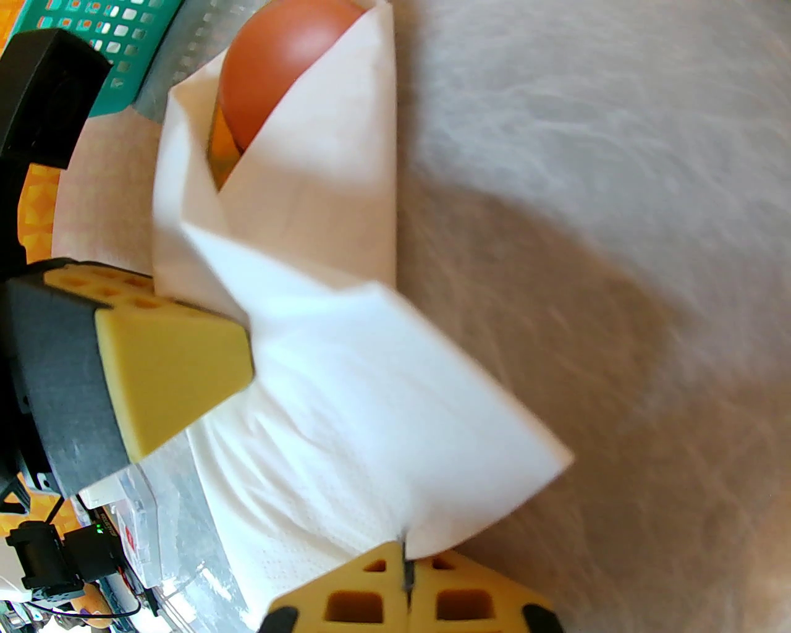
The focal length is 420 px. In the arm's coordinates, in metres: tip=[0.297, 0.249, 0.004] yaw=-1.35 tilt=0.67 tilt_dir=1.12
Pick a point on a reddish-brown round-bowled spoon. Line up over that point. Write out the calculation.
Reddish-brown round-bowled spoon: pixel (279, 67)
Going straight down, the gripper lands at: (418, 540)
Error right in the picture ≈ -0.019 m
Error up in the picture ≈ 0.111 m
Picture right, in the arm's axes = (cos(yaw), sin(yaw)) = (cos(-1.35), sin(-1.35)) = (0.219, -0.976)
Picture up, in the arm's axes = (-sin(yaw), cos(yaw)) = (0.976, 0.219)
Move = error right × picture right + error up × picture up = -0.019 × (0.219, -0.976) + 0.111 × (0.976, 0.219) = (0.104, 0.043) m
New position = tip + move = (0.297, 0.249) + (0.104, 0.043) = (0.401, 0.292) m
Distance to move = √(0.104² + 0.043²) = 0.113 m
Lined up before moving (within 0.02 m)? 0.113 ≥ 0.02, so no
